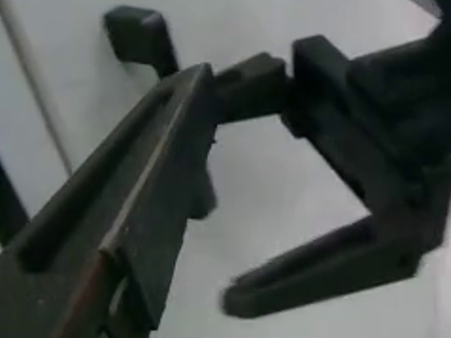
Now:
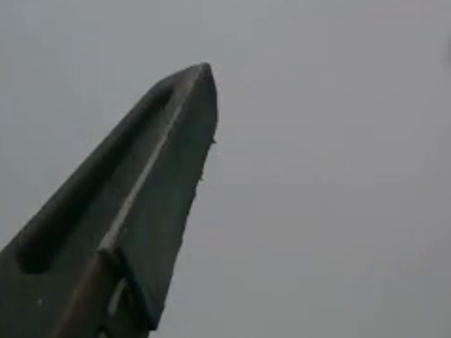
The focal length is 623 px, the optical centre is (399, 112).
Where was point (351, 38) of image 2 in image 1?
out of view
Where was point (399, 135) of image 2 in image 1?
out of view
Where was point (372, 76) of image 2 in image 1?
out of view
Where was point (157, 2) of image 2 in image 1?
out of view
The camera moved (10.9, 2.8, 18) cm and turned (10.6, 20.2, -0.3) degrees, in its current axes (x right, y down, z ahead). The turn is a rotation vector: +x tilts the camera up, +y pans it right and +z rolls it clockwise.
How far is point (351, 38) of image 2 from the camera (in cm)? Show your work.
Match in image 1: out of view, so can't triangulate
Depth ≈ 41.4 cm
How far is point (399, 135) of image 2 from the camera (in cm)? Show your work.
Match in image 1: out of view, so can't triangulate
Depth ≈ 43.6 cm
